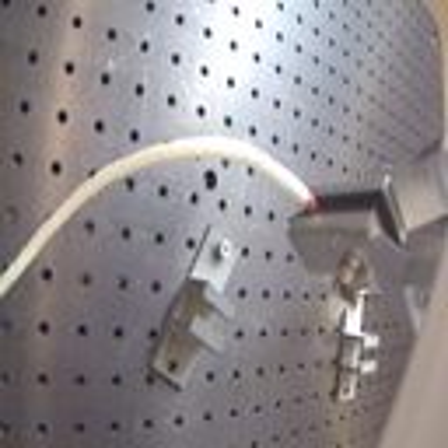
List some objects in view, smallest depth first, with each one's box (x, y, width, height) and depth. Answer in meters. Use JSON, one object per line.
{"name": "metal bracket", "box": [154, 228, 84, 160], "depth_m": 0.237}
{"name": "metal bracket", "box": [336, 290, 42, 112], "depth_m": 0.363}

